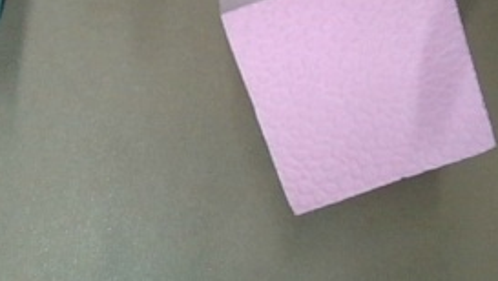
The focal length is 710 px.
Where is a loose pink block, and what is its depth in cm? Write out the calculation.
Pixel: (358, 75)
Endpoints: (252, 104), (465, 32)
Span in the image = √((465 − 252)² + (104 − 32)²) = 225 px
True span ≈ 5.9 cm
Depth = focal length × true span ÷ span in the image = 710 × 5.9 ÷ 225 = 18.6 cm
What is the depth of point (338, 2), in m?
0.183
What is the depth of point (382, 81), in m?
0.187
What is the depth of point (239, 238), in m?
0.265
